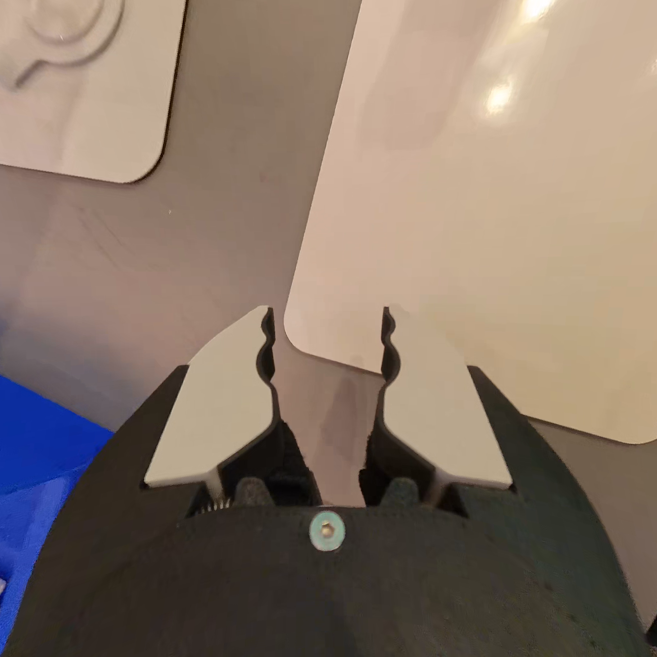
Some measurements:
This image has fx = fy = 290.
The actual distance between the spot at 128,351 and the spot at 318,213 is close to 165 millimeters.
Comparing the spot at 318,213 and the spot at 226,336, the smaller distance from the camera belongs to the spot at 226,336.
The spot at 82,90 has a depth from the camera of 203 millimeters.
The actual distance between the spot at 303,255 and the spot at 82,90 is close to 196 millimeters.
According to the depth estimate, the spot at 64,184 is 211 millimeters from the camera.
